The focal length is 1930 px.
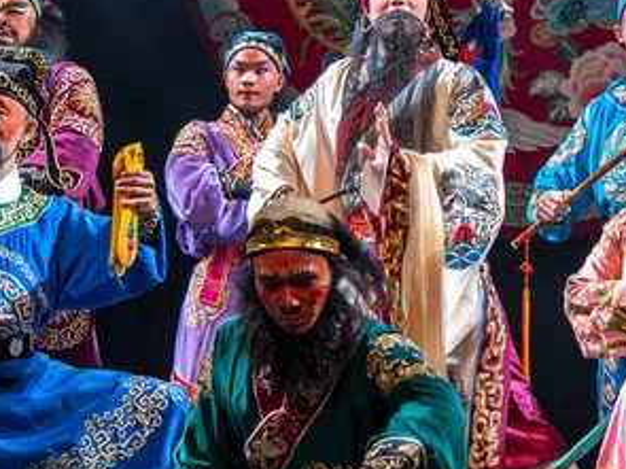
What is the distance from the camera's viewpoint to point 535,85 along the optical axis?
6.92 meters

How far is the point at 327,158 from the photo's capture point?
5.42 m

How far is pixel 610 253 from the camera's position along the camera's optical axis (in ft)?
15.6

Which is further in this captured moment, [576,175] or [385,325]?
[576,175]

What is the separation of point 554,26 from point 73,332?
223 cm

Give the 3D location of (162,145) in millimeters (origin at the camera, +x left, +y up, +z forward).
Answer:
(544, 323, 7040)

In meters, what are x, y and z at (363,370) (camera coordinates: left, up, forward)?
(-0.10, -0.27, 3.87)

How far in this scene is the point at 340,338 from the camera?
387 centimetres

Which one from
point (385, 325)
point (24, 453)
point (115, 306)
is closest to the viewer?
point (385, 325)

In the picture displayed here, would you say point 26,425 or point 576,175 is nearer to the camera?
point 26,425

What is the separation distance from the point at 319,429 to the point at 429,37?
1.95 meters

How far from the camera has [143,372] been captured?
6977 millimetres

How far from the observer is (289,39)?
23.3 feet

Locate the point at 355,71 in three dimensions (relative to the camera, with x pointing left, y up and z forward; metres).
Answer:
(-0.12, 0.47, 5.51)

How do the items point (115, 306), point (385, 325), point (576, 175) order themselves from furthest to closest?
point (115, 306)
point (576, 175)
point (385, 325)

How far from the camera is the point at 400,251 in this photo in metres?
4.93

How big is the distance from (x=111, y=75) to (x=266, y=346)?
11.0 ft

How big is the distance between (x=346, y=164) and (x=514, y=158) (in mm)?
1623

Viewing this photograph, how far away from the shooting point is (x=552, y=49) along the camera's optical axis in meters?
6.91

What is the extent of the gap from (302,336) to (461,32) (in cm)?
267

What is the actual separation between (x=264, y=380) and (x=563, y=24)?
11.0 feet

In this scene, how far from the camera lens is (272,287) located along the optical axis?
3.86m
